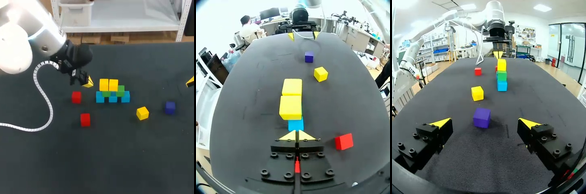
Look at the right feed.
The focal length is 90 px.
Q: what depth is the purple cube at (x=482, y=118) at
Report lengths in m. Tell me briefly.
A: From the viewpoint of this photo, the purple cube at (x=482, y=118) is 0.167 m away.
Q: Not the length, the width: how wide is the purple cube at (x=482, y=118), in m? Tell me briefly.
A: A gripper closing on the purple cube at (x=482, y=118) needs an opening of about 0.032 m.
